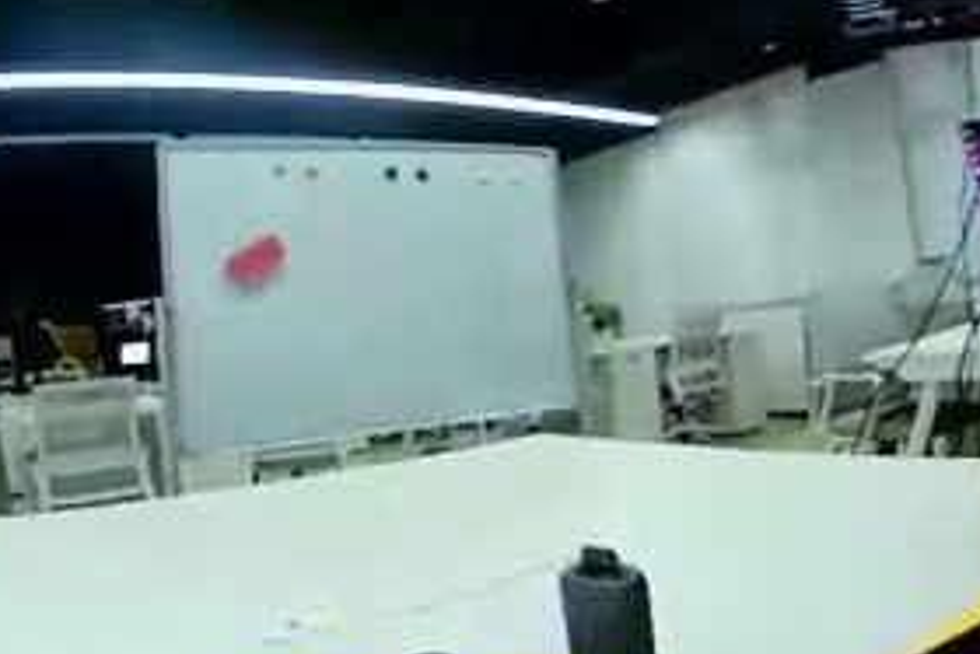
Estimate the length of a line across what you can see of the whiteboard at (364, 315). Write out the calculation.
Actual span ~ 58.3 cm
Endpoints: (350, 141), (374, 430)
Span in the image = sqrt((374 - 350)**2 + (430 - 141)**2) = 290 px
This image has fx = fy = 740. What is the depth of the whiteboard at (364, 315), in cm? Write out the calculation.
Distance from the camera = focal length * actual span / span in the image = 740 * 58.3 / 290 = 148.8 cm
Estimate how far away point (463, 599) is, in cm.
55.0
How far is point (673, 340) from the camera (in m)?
4.437
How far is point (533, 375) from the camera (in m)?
1.599
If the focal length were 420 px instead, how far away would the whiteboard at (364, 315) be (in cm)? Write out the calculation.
Distance from the camera = focal length * actual span / span in the image = 420 * 58.3 / 290 = 84.4 cm
